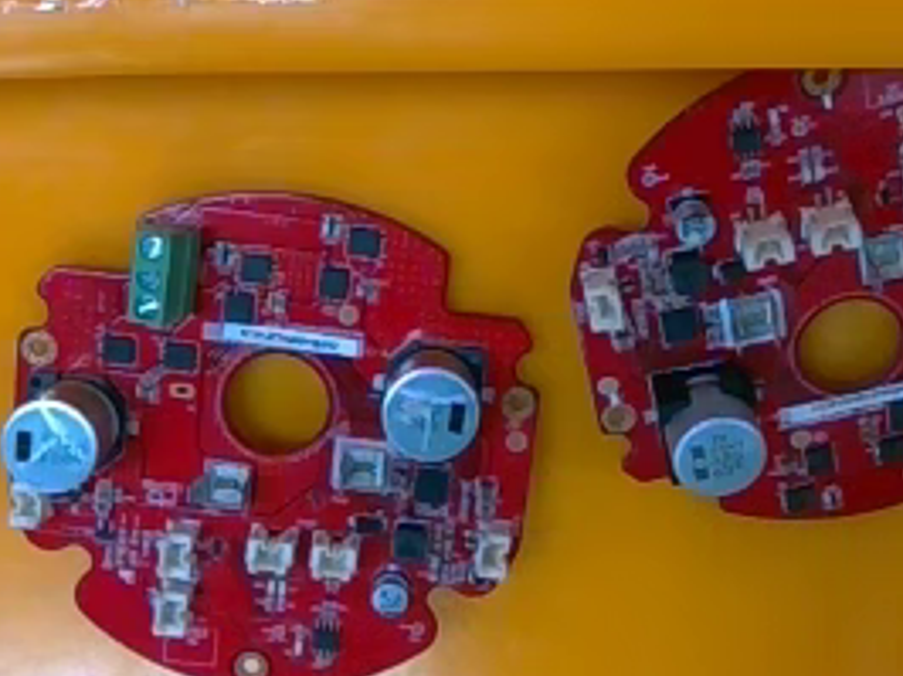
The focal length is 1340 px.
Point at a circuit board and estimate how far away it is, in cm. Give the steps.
Pixel: (181, 541)
Opposite edges: (15, 408), (527, 472)
Apparent size = √((527 - 15)² + (472 - 408)²) = 516 px
Actual size ≈ 8.7 cm
Distance from the camera = focal length · actual size / apparent size = 1340 · 8.7 / 516 = 22.6 cm
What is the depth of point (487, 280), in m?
0.234
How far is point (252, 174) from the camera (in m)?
0.228
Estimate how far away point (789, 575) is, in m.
0.254
